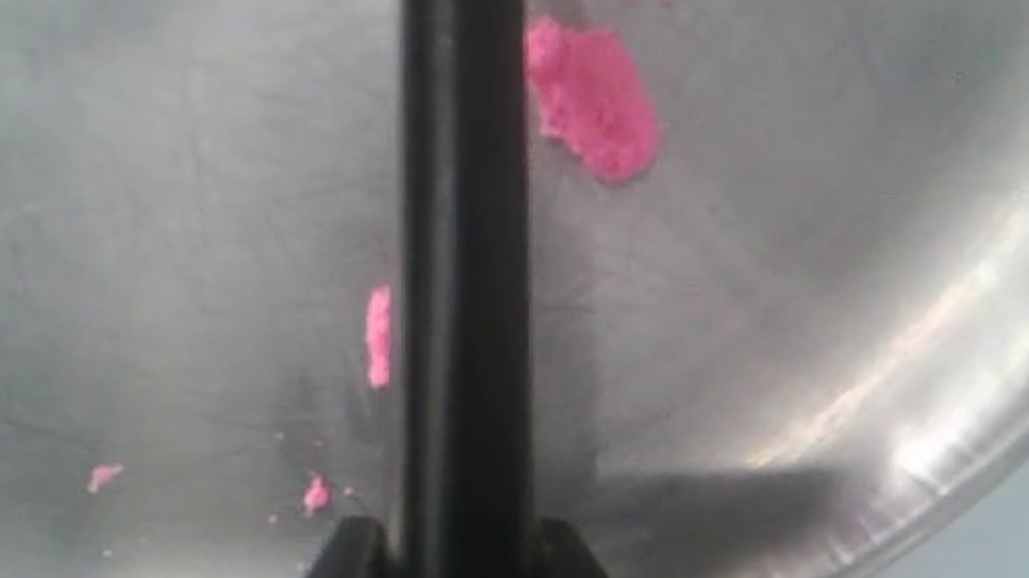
<question>Determine the physical width of the pink dough seen at (583, 73). I need it in mm. A rough figure will do. Just the number.</question>
<answer>13</answer>
<question>How far does the pink dough seen at (583, 73) extend at its longest, in mm? A rough figure will do. Just the number.</question>
<answer>21</answer>
<question>What's the camera's distance to the pink dough seen at (583, 73), in mm? A rough figure will do. Just the number.</question>
<answer>128</answer>
